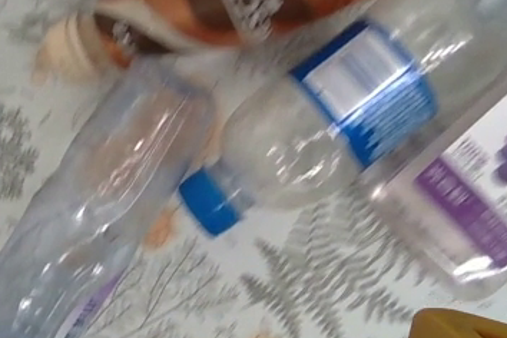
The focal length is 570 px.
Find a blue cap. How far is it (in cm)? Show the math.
Position in the image: (202, 195)
Opposite edges: (187, 176), (226, 228)
Apparent size = sqrt((226 - 187)^2 + (228 - 176)^2) = 65 px
Real size ≈ 2.9 cm
Distance = focal length * real size / apparent size = 570 * 2.9 / 65 = 25.4 cm
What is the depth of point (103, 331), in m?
0.293
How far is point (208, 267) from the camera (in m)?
0.288
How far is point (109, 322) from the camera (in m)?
0.292
